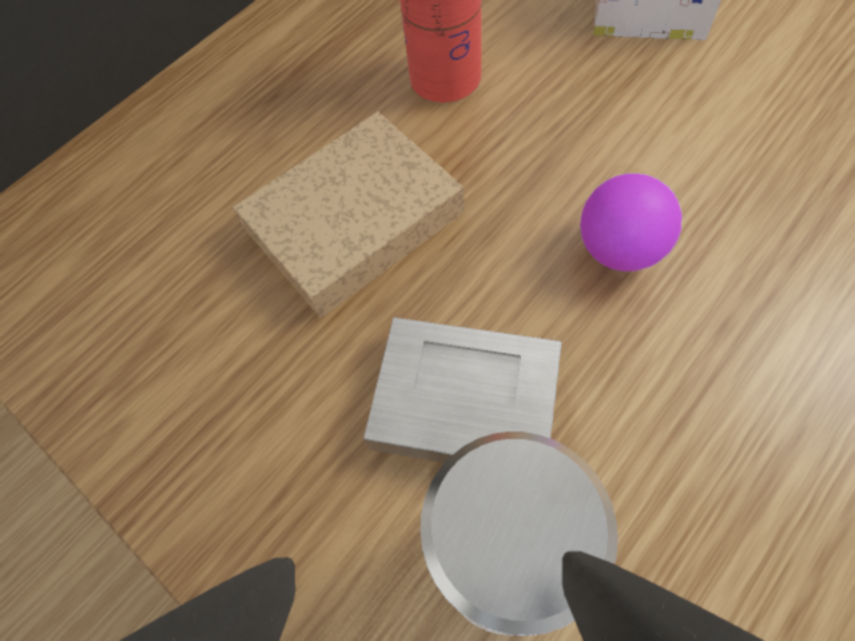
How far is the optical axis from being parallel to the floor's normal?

27°

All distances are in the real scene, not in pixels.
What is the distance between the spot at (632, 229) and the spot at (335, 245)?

17.1 centimetres

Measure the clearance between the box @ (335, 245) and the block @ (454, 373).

3.9 centimetres

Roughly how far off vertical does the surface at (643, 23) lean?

0°

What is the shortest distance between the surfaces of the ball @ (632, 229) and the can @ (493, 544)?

14.0 centimetres

